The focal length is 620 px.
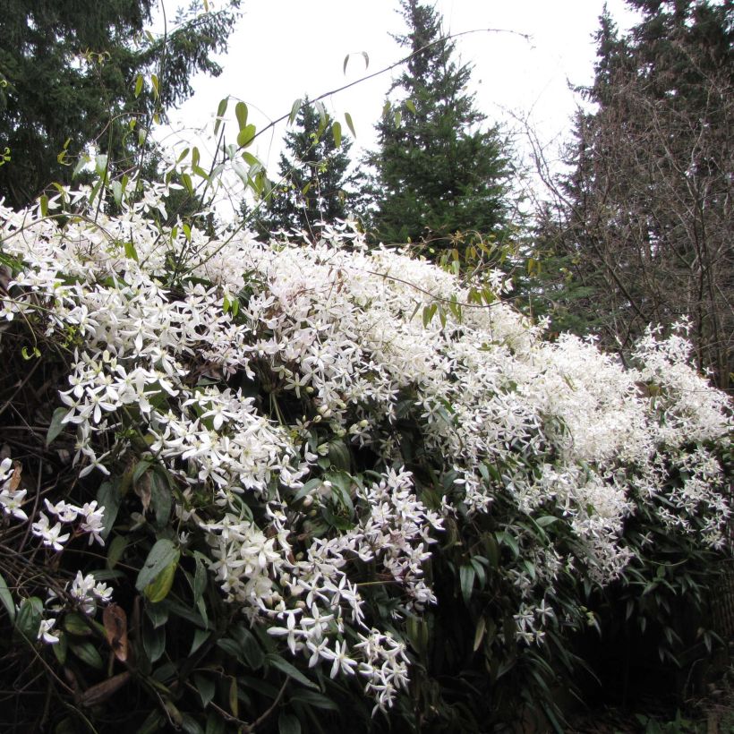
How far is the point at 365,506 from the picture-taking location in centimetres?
161

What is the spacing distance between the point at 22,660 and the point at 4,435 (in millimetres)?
438

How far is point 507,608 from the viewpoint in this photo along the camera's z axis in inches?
77.4

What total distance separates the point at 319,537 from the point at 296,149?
5.10ft

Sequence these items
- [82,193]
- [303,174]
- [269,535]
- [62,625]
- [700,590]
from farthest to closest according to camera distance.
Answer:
[700,590] → [303,174] → [82,193] → [269,535] → [62,625]

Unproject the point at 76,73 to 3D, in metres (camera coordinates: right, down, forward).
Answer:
(-3.41, -3.44, 7.26)

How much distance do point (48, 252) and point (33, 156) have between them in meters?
6.65

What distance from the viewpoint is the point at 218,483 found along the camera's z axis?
129 centimetres

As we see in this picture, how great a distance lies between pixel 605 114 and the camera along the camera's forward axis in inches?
309

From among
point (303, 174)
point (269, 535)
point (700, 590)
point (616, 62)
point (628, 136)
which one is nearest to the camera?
point (269, 535)

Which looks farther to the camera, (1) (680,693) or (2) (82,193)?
(1) (680,693)

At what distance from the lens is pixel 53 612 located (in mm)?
1106

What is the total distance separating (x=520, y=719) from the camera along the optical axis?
2.10 metres

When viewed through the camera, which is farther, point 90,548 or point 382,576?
point 382,576

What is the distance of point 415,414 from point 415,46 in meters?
14.5

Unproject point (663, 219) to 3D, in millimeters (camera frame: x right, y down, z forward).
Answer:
(3644, -1808, 7598)

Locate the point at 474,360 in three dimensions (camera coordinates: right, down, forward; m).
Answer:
(0.40, -0.02, 2.29)

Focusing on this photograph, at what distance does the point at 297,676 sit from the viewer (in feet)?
4.02

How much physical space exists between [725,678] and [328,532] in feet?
11.3

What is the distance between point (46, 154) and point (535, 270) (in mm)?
6549

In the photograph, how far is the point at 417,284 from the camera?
244cm

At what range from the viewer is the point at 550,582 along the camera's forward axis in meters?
2.13

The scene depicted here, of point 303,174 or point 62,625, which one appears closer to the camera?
point 62,625
